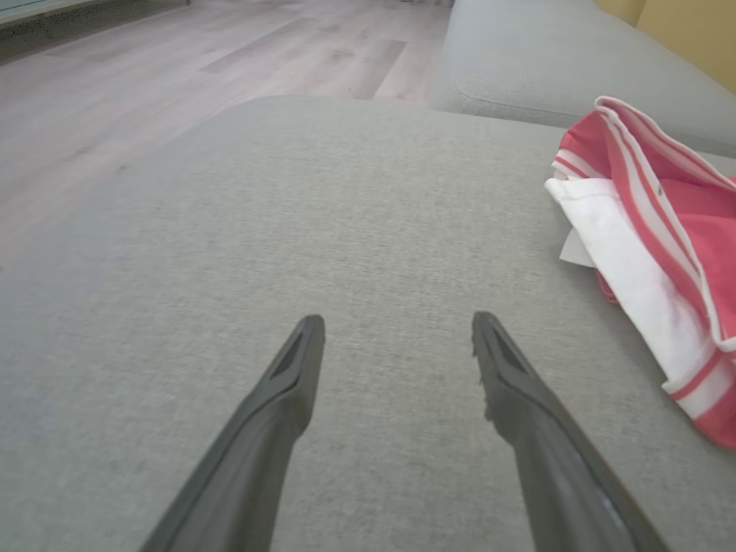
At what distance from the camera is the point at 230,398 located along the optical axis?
158 mm

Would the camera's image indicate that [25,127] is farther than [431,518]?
Yes

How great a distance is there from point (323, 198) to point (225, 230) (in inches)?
2.56

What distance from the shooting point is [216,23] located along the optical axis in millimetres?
2169

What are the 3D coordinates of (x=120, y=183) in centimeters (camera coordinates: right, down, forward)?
(-18.1, -6.8, 28.7)

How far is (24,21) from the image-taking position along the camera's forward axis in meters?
1.70

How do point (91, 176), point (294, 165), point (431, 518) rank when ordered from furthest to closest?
point (91, 176) > point (294, 165) > point (431, 518)

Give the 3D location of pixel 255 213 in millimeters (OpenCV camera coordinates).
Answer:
(-70, -39, 243)

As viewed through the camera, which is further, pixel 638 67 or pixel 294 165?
pixel 638 67

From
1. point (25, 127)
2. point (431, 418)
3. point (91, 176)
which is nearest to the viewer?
point (431, 418)

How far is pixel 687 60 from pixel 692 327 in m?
1.13

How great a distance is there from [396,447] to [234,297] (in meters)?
0.11

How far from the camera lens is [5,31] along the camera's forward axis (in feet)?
5.66

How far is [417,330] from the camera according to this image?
17.7 cm

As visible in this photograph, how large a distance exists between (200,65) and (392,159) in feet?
5.55

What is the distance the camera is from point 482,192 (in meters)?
0.26

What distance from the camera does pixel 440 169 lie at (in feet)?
0.93

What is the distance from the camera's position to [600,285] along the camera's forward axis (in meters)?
0.19

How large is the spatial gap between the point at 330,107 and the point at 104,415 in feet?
1.10

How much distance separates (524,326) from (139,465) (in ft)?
0.57

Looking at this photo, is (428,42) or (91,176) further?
(428,42)

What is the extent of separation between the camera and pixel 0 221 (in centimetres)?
83.7

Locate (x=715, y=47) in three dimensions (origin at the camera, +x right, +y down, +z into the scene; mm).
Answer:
(789, -525, 778)
